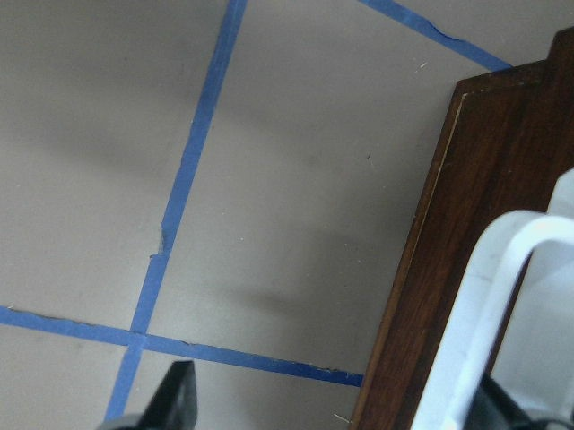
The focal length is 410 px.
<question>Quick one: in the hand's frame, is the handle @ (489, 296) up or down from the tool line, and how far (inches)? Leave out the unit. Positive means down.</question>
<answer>-1.3</answer>
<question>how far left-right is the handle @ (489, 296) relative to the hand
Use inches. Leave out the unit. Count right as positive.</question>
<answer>2.3</answer>
